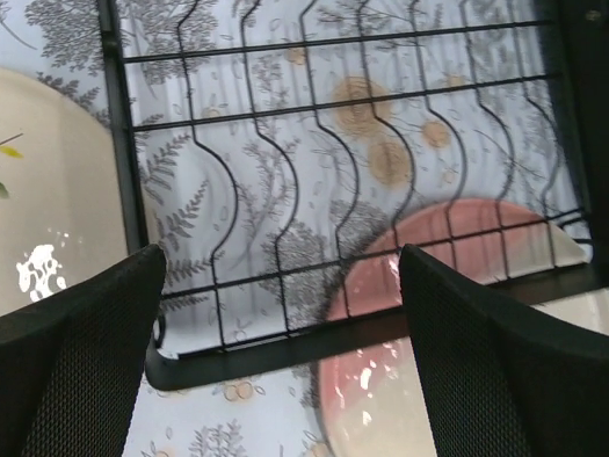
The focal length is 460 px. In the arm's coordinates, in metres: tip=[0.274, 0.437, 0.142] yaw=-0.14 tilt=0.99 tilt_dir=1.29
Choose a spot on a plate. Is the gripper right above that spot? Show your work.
Plate: pixel (372, 410)
Spot straight below the gripper: (239, 249)
Gap right in the image ≈ 0.081 m
Gap up in the image ≈ -0.097 m
Image right, in the arm's axes = (cos(yaw), sin(yaw)) = (cos(-0.14), sin(-0.14)) = (0.990, -0.140)
Image up, in the arm's axes = (-sin(yaw), cos(yaw)) = (0.140, 0.990)
Move = gap right * image right + gap up * image up = 0.081 * (0.990, -0.140) + (-0.097) * (0.140, 0.990) = (0.067, -0.107) m
Goal = tip + move = (0.274, 0.437) + (0.067, -0.107) = (0.341, 0.330) m
Distance to move = sqrt(0.067^2 + (-0.107)^2) = 0.126 m
Lined up (within 0.02 m)? 0.126 >= 0.02, so no
